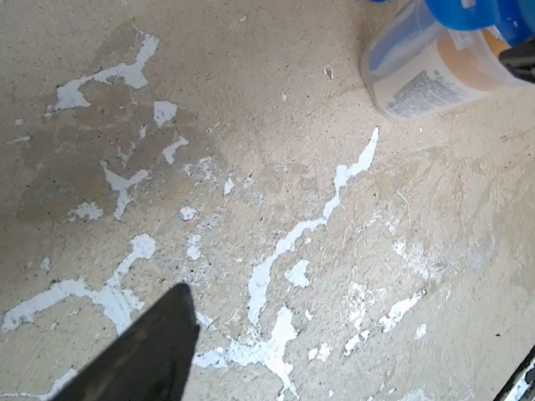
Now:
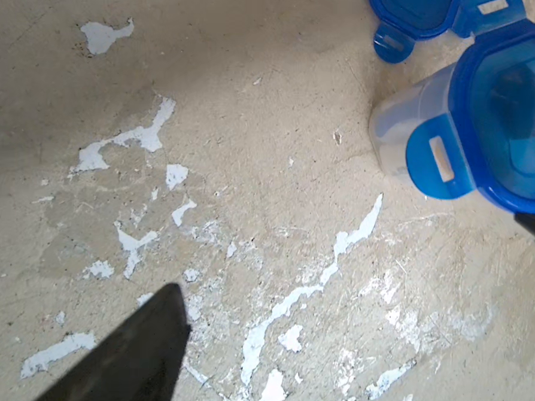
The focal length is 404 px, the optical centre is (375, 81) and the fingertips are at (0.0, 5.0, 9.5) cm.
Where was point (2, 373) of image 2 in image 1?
out of view
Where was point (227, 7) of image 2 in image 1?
out of view
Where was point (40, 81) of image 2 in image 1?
[9, 17]
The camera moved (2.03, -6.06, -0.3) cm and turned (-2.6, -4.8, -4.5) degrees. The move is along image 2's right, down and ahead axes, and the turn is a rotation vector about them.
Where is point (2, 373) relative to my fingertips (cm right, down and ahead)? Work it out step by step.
Same point in image 1: out of view, so can't triangulate
Depth by eye ~ 22.0 cm
Right of the camera ~ -20.4 cm
Down from the camera ~ 14.9 cm
Offset = (right, down, depth) - fingertips = (-20.4, 14.9, 22.0) - (0.0, 5.0, 9.5) = (-20.4, 9.9, 12.5) cm
Between the fingers? no
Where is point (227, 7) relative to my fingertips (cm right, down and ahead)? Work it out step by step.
Same point in image 1: out of view, so can't triangulate
Depth by eye ~ 29.5 cm
Right of the camera ~ -10.8 cm
Down from the camera ~ -5.1 cm
Offset = (right, down, depth) - fingertips = (-10.8, -5.1, 29.5) - (0.0, 5.0, 9.5) = (-10.8, -10.1, 20.0) cm
Between the fingers? no
